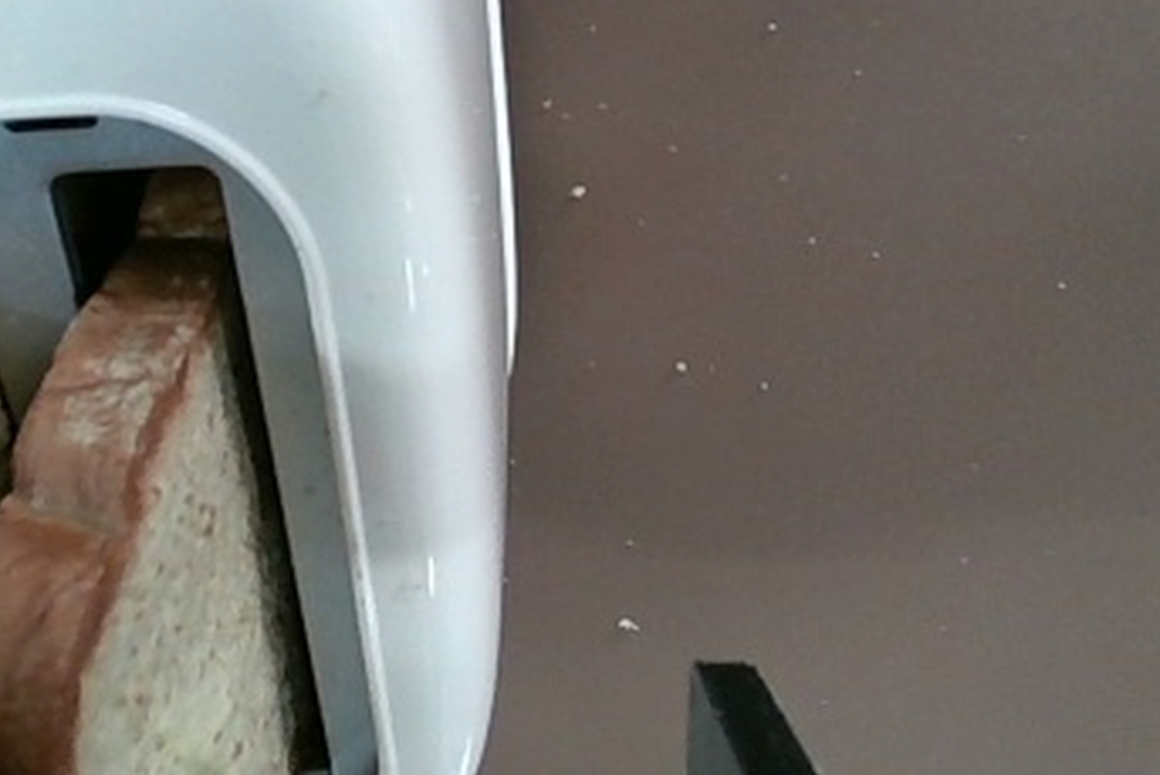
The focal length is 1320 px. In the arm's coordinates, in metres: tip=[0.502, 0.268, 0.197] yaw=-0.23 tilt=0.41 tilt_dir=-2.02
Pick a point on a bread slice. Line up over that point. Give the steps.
Bread slice: pixel (113, 773)
Going straight down, the gripper lands at: (347, 471)
Gap right in the image ≈ -0.022 m
Gap up in the image ≈ -0.003 m
Image right, in the arm's axes = (cos(yaw), sin(yaw)) = (cos(-0.23), sin(-0.23)) = (0.974, -0.228)
Image up, in the arm's axes = (-sin(yaw), cos(yaw)) = (0.228, 0.974)
Move = gap right × image right + gap up × image up = -0.022 × (0.974, -0.228) + (-0.003) × (0.228, 0.974) = (-0.022, 0.002) m
Target = tip + move = (0.502, 0.268) + (-0.022, 0.002) = (0.480, 0.270) m
Distance to move = √((-0.022)² + 0.002²) = 0.022 m
Already lined up (within 0.02 m)? 0.022 ≥ 0.02, so no
